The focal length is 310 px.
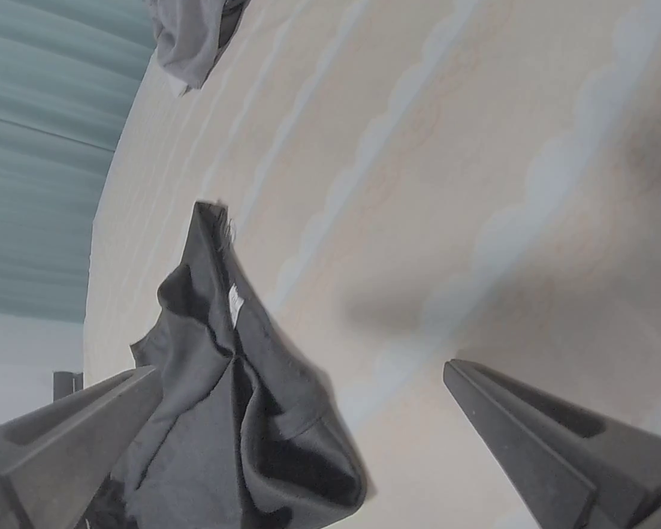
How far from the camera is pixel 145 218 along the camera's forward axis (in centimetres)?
43.6

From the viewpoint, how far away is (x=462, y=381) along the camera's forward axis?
0.090m

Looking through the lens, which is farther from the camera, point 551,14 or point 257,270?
point 257,270

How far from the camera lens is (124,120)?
128.5 centimetres

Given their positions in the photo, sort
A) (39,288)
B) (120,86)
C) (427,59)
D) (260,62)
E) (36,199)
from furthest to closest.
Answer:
1. (39,288)
2. (36,199)
3. (120,86)
4. (260,62)
5. (427,59)

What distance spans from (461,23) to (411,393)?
15.6 centimetres

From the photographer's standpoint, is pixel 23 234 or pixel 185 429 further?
pixel 23 234

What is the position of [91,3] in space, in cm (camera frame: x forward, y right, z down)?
(80.7, -102.8, -110.7)

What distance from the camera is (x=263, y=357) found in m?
0.181

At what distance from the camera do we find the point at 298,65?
191 millimetres

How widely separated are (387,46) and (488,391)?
0.158m

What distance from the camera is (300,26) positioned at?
19.6cm

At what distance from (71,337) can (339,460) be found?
9.336ft

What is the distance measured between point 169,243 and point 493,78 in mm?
342

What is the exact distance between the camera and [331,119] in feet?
0.535

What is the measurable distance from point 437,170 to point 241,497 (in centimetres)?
18.1

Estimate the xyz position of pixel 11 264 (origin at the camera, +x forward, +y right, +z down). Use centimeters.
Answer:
(147.0, -213.6, 8.9)

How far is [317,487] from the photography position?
0.131 m

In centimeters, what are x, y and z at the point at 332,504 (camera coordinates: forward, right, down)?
(11.5, 0.3, 9.9)

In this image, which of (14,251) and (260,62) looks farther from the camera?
(14,251)

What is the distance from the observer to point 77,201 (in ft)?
4.774

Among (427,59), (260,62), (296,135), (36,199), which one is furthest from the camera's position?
(36,199)
